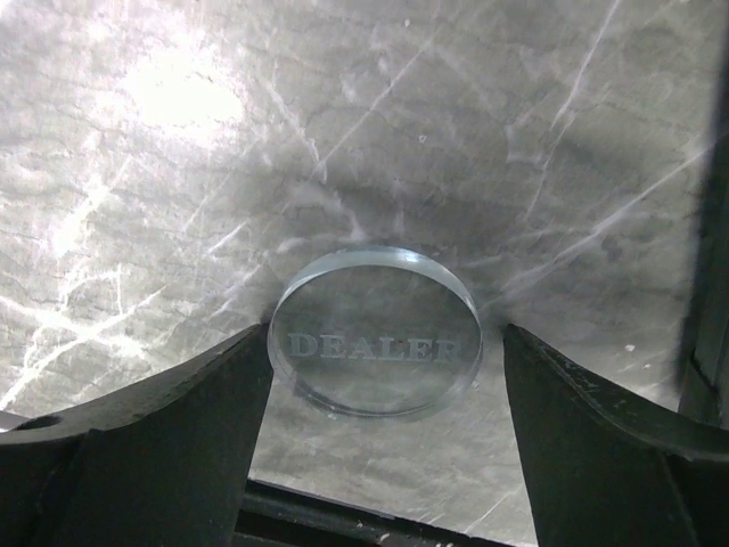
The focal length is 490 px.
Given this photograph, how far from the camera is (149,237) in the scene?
5.45 inches

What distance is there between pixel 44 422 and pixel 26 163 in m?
0.079

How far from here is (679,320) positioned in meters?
0.142

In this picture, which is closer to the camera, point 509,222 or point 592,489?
point 592,489

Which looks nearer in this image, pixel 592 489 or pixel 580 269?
pixel 592 489

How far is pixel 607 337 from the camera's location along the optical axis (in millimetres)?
147

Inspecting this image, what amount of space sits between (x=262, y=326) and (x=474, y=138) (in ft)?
0.254

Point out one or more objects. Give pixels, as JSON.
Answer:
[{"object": "clear DEALER button", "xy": [376, 381]}]

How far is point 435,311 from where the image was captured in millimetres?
144

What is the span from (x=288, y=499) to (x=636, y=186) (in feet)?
0.574

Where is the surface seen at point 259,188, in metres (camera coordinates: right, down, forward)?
(-0.026, -0.022, 0.128)

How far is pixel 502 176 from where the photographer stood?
0.398 feet

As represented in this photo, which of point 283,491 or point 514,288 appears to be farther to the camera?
point 283,491

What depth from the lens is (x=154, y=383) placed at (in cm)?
9.8

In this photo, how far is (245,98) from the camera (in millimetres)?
116

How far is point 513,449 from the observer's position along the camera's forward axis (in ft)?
0.587

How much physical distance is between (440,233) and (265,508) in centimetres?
14.3

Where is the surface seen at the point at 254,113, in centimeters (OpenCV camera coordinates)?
(-2.5, -3.7, 11.8)
